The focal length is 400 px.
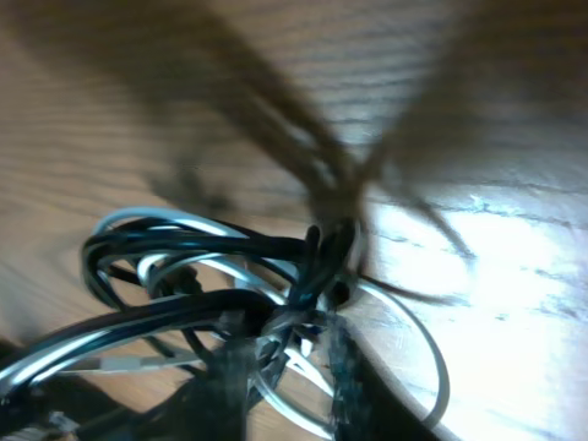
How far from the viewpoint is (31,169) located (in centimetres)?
20.3

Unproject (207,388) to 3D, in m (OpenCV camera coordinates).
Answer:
(-0.014, 0.028, 0.065)

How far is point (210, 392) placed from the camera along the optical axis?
6.5cm

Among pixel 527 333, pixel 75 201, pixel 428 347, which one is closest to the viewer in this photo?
pixel 527 333

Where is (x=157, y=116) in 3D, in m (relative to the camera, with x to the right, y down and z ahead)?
(-0.048, -0.037, 0.139)

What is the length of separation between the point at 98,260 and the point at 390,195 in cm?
9.0

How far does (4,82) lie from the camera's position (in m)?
0.17

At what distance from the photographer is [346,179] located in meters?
0.12

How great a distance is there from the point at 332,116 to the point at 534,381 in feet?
0.32

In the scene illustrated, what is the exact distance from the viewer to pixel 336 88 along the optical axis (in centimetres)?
10.3

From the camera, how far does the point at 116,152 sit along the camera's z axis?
160mm

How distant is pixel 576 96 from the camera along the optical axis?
0.262ft

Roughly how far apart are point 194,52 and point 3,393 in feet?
0.34

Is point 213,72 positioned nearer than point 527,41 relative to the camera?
No

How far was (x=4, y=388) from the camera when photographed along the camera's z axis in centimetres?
9.0

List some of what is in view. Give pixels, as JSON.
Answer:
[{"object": "black strands", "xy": [186, 312]}]

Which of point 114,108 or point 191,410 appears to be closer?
point 191,410

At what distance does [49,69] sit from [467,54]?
153mm
